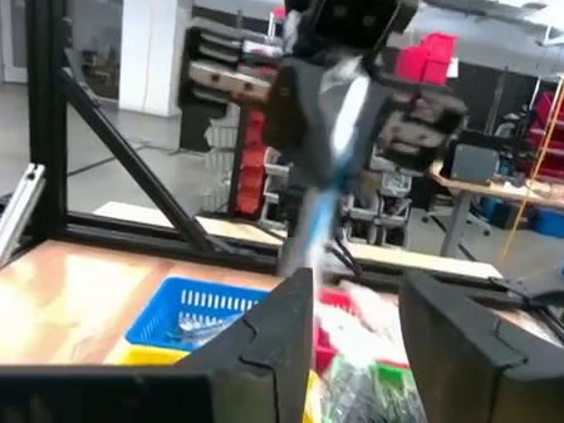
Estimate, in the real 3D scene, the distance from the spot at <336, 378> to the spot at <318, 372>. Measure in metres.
0.046m.
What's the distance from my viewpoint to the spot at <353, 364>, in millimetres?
315mm.
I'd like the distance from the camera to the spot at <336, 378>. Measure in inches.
11.6in.
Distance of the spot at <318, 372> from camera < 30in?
Yes.
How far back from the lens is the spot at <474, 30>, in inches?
168.8in.
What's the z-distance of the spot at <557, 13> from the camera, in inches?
157.1in.
